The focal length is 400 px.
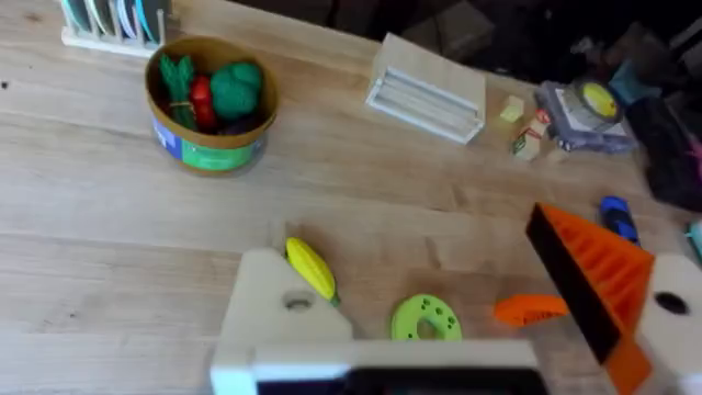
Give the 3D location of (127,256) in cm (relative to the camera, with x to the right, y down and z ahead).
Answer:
(-23.0, 5.7, 41.7)

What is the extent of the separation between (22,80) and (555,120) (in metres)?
0.81

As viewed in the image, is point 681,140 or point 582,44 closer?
point 681,140

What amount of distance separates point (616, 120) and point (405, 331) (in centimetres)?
60.7

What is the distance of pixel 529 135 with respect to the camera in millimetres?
683

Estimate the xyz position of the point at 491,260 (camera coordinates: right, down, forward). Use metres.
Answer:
(0.208, 0.086, 0.578)

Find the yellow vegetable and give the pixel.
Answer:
(309, 269)

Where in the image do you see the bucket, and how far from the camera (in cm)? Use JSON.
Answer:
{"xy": [211, 114], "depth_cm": 45.8}

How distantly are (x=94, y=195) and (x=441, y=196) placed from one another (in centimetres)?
44.7

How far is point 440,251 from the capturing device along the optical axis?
555 mm

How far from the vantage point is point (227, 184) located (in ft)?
1.61

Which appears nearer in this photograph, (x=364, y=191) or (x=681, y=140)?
(x=364, y=191)

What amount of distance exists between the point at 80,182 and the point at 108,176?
27 millimetres

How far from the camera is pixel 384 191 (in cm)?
56.6

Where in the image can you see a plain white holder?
[275,313]

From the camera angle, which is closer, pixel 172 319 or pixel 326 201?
pixel 172 319

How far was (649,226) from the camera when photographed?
73.9 centimetres

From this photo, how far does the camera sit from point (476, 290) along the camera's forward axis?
0.55 metres

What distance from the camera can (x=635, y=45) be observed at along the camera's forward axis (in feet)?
6.86

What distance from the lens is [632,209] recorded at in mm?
742
